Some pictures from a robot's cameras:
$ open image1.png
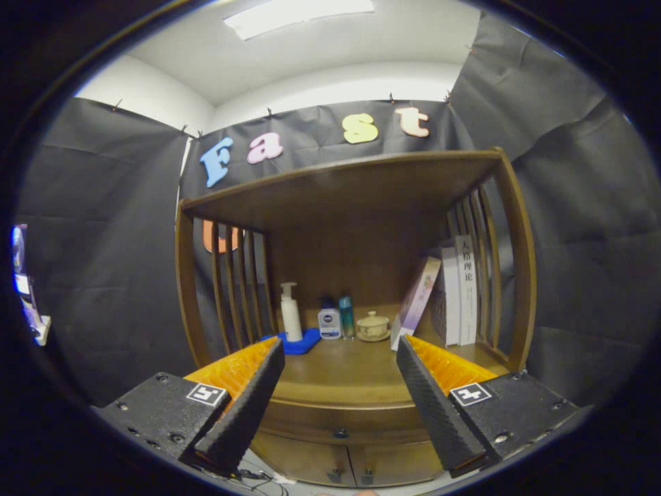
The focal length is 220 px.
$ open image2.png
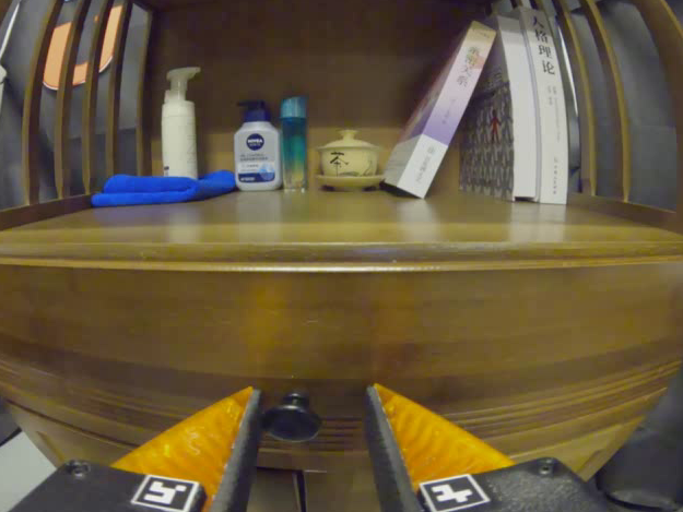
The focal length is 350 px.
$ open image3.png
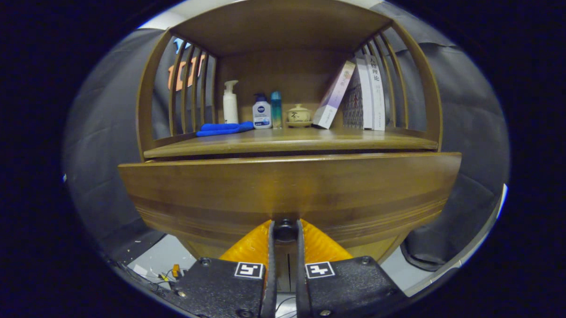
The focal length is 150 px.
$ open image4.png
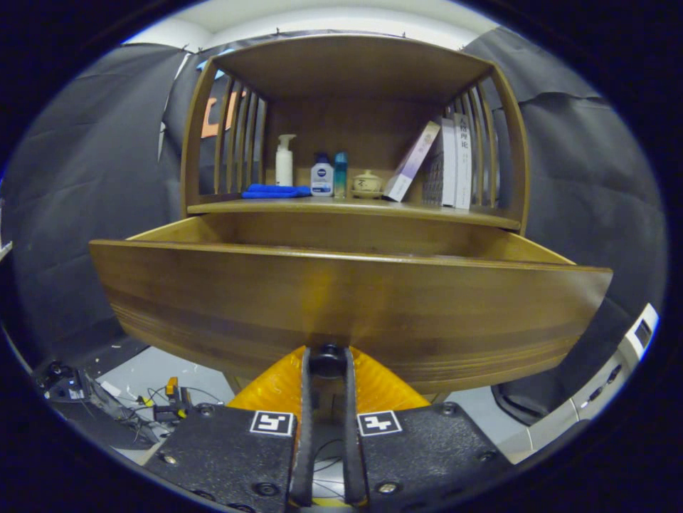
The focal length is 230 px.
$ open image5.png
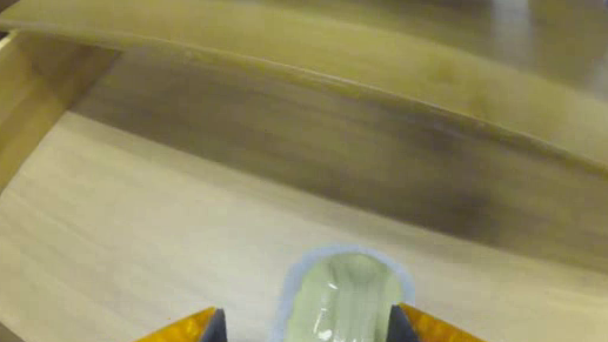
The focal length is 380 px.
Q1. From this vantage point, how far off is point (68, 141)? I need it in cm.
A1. It's about 27.2 cm away.

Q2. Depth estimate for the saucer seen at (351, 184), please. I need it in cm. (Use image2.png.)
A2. Maybe 40.1 cm.

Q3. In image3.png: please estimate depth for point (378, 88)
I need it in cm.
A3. Depth: 30.1 cm.

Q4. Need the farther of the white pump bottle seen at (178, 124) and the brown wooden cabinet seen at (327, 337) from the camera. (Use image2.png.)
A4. Looks like the white pump bottle.

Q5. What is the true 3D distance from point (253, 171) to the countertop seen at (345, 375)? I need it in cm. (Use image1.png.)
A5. roughly 118.3 cm

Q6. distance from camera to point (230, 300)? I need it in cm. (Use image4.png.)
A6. Maybe 13.9 cm.

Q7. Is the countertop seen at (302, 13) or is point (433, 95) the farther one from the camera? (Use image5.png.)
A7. Farther: the countertop seen at (302, 13)

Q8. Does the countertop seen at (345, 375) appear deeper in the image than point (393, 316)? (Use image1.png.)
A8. no

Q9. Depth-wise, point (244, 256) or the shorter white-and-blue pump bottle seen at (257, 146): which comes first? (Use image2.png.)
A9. Point (244, 256) is closest.

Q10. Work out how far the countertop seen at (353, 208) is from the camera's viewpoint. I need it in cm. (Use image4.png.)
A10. It's 29.9 cm away.

